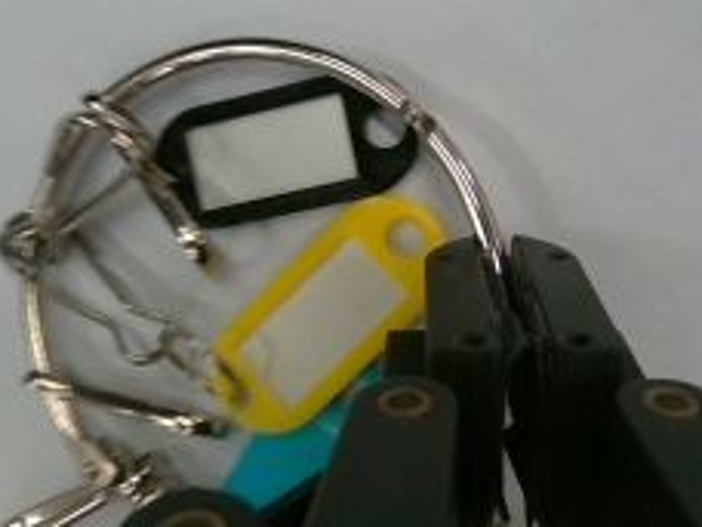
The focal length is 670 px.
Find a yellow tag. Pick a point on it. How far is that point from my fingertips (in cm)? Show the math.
Where the fingertips would meet: at (492, 294), depth ≈ 11.2 cm
Yellow tag: at (318, 318), depth ≈ 11.4 cm
Ahead = object depth - fingertip depth = 11.4 - 11.2 = 0.2 cm
Right of the fingertips ≈ -2.9 cm
Down from the fingertips ≈ 0.4 cm
Total distance = sqrt(ahead^2 + right^2 + down^2) = sqrt(0.2^2 + (-2.9)^2 + 0.4^2) = 2.9 cm
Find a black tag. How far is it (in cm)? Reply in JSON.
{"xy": [284, 161], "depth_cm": 11.6}
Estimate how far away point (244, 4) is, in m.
0.118
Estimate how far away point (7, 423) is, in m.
0.128
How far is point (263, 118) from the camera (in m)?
0.116
